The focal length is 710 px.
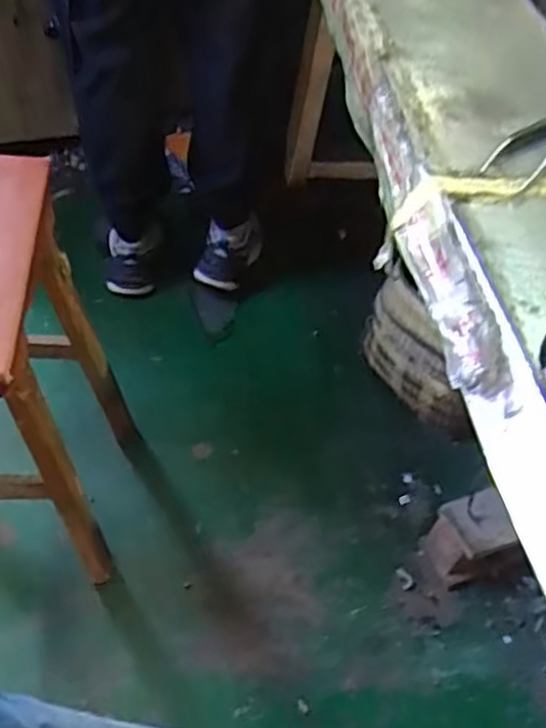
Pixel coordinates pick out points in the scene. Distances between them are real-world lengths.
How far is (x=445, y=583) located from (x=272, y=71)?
1.002 m

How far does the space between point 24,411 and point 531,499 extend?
546mm

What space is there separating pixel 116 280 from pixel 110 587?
65.1cm

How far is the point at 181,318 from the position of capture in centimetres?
144.4

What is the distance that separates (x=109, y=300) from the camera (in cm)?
147.0

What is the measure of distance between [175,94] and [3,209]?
54.4 cm

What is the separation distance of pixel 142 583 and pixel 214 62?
34.47 inches

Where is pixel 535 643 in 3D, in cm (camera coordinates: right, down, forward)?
(41.3, 44.2, 112.2)

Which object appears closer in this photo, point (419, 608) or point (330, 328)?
point (419, 608)

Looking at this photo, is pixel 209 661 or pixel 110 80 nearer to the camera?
pixel 209 661

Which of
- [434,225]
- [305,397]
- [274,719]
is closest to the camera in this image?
[434,225]

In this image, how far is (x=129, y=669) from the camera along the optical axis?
98.7 cm

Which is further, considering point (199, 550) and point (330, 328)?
point (330, 328)

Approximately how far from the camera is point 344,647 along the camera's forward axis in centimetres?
106.0

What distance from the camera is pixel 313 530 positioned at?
46.58 inches

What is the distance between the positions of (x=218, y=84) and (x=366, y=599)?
2.988 feet

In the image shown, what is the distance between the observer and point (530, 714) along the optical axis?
104.6cm

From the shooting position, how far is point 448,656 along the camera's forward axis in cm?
108.6

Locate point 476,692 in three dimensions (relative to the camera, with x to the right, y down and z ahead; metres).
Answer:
(0.307, 0.496, 1.059)

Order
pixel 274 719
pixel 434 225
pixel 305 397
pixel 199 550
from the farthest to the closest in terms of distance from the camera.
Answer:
pixel 305 397 → pixel 199 550 → pixel 274 719 → pixel 434 225

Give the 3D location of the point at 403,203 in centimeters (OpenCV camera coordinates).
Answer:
(11.7, -14.4, 67.3)

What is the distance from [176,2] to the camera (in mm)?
1148

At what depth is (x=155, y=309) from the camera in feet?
4.791
